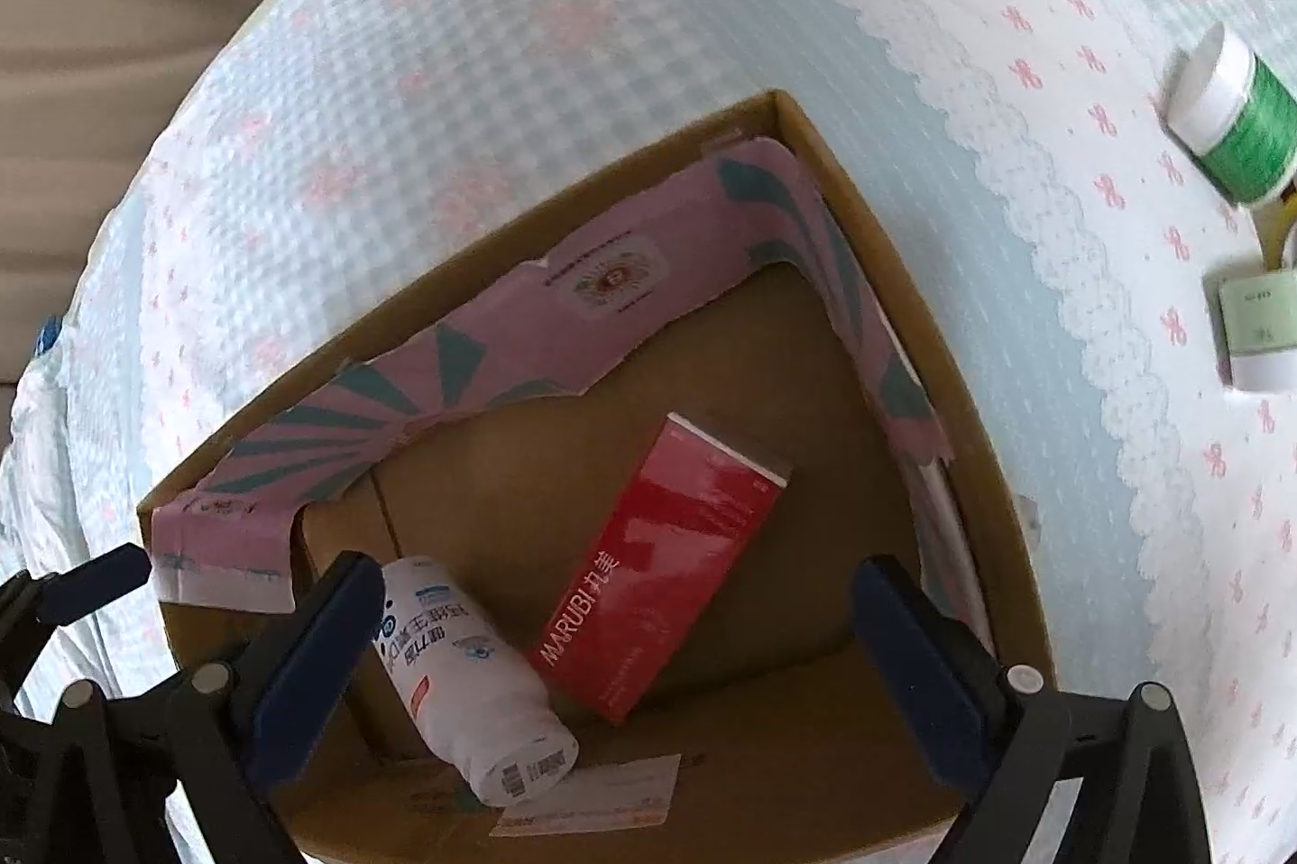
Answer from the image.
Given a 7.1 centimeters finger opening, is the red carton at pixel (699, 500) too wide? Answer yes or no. No
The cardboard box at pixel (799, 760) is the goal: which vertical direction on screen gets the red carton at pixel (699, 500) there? Down
